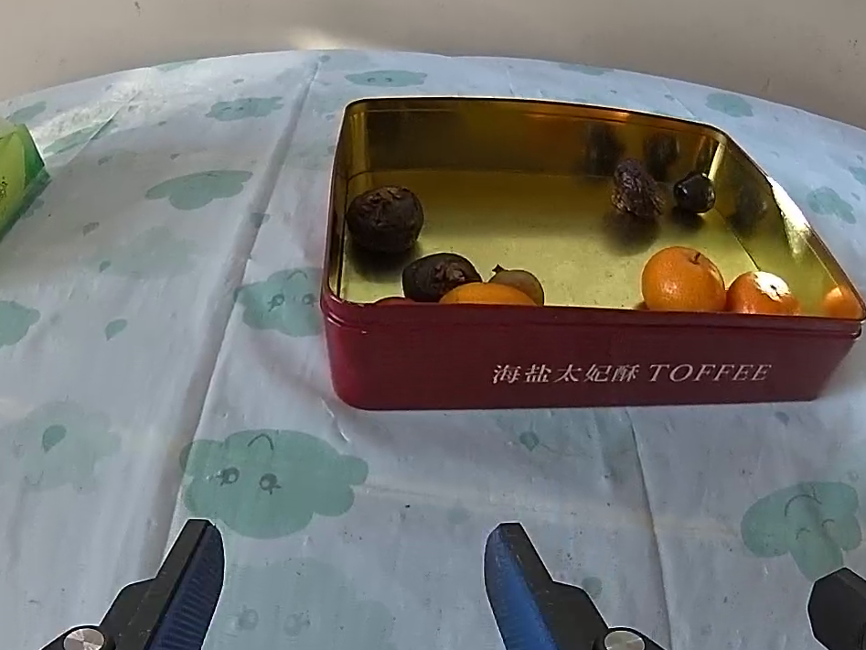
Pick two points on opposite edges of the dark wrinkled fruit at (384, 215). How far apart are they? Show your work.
Physical size ≈ 3.3 cm
Endpoints: (384, 186), (384, 253)
Apparent size = 253 − 186 = 67 px
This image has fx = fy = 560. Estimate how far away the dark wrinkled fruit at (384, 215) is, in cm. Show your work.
Distance = focal length × physical size ÷ apparent size = 560 × 3.3 ÷ 67 = 27.6 cm
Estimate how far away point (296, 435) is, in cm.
20.9
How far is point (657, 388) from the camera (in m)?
0.20
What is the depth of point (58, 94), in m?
0.51
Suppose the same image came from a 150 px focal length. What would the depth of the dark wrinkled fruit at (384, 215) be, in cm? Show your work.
Distance = focal length × physical size ÷ apparent size = 150 × 3.3 ÷ 67 = 7.4 cm
